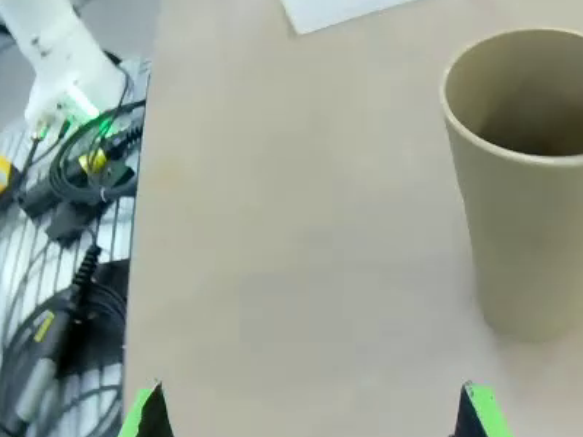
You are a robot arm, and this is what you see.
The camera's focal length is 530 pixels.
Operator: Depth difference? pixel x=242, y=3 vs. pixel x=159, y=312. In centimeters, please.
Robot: Pixel x=242, y=3 is farther by 28.6 cm.
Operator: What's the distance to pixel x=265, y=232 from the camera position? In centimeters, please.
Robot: Estimated at 39.7 cm.
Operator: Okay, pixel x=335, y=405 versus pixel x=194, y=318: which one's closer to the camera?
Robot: Going with pixel x=335, y=405.
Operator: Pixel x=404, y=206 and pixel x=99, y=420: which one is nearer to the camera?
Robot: pixel x=404, y=206
